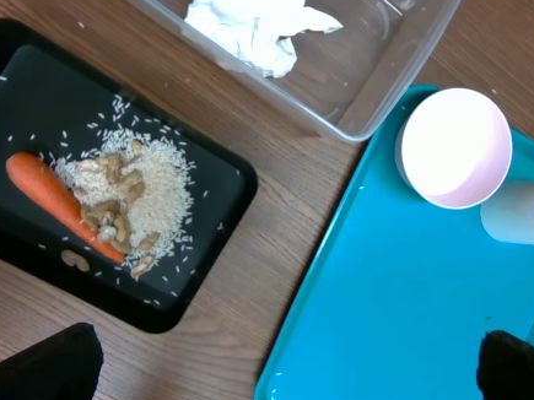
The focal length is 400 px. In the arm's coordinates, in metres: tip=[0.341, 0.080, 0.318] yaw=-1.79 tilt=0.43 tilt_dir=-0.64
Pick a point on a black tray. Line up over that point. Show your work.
Black tray: pixel (23, 91)
Where the gripper would land: (233, 217)
Gap right in the image: about -0.196 m
Gap up in the image: about 0.120 m
Image right, in the arm's axes = (cos(yaw), sin(yaw)) = (cos(-1.79), sin(-1.79)) = (-0.217, -0.976)
Image up, in the arm's axes = (-sin(yaw), cos(yaw)) = (0.976, -0.217)
Move = gap right * image right + gap up * image up = -0.196 * (-0.217, -0.976) + 0.120 * (0.976, -0.217) = (0.160, 0.165) m
Goal = tip + move = (0.341, 0.080) + (0.160, 0.165) = (0.501, 0.245) m
Distance to move = sqrt(0.160^2 + 0.165^2) = 0.230 m
Lined up to begin with (within 0.02 m)? 0.230 >= 0.02, so no
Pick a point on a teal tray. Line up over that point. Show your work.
Teal tray: pixel (416, 284)
Where the gripper would land: (233, 217)
Gap right in the image: about 0.206 m
Gap up in the image: about -0.076 m
Image right, in the arm's axes = (cos(yaw), sin(yaw)) = (cos(-1.79), sin(-1.79)) = (-0.217, -0.976)
Image up, in the arm's axes = (-sin(yaw), cos(yaw)) = (0.976, -0.217)
Move = gap right * image right + gap up * image up = 0.206 * (-0.217, -0.976) + (-0.076) * (0.976, -0.217) = (-0.119, -0.185) m
Goal = tip + move = (0.341, 0.080) + (-0.119, -0.185) = (0.222, -0.105) m
Distance to move = sqrt((-0.119)^2 + (-0.185)^2) = 0.220 m
Lined up to begin with (within 0.02 m)? 0.220 >= 0.02, so no
